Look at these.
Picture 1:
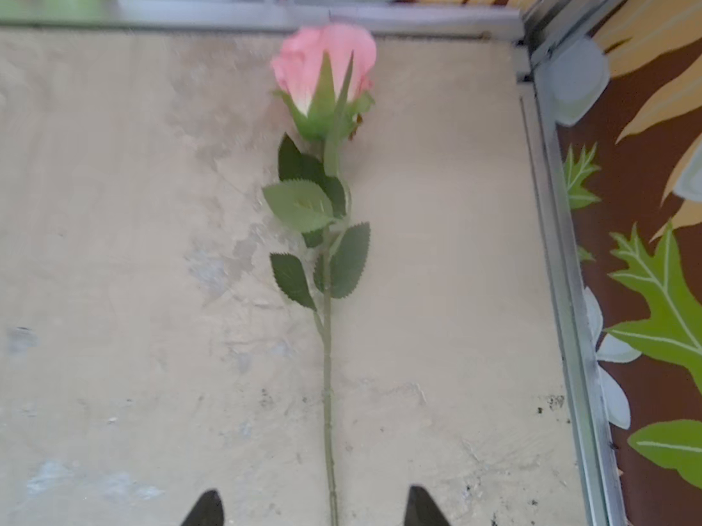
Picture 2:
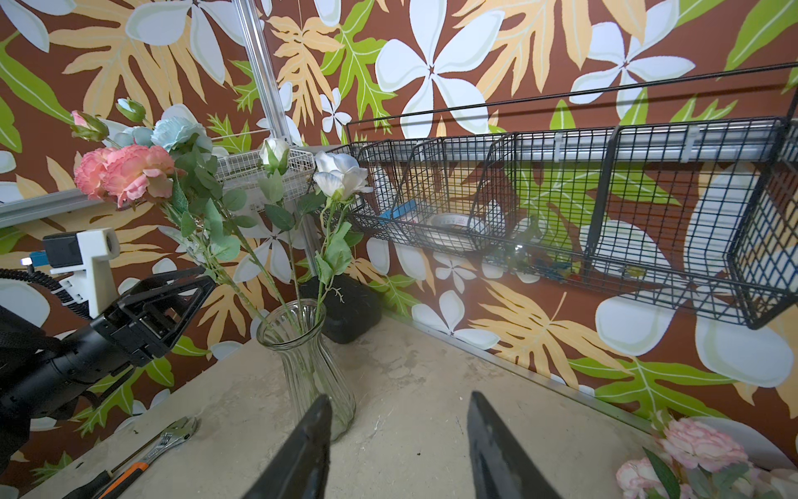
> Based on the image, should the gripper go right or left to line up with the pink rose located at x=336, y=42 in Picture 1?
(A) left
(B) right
B
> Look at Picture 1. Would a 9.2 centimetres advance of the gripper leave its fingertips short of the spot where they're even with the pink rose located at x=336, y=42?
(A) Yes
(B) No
A
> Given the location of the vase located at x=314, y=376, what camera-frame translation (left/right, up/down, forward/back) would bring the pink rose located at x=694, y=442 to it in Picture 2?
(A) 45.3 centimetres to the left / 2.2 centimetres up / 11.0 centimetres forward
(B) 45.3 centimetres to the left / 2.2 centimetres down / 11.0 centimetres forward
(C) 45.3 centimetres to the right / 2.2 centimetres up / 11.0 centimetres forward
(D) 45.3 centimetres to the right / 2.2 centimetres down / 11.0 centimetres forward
A
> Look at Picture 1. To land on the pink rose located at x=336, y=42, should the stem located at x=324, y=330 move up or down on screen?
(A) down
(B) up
B
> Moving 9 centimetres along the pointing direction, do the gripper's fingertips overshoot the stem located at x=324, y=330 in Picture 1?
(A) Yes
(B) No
B
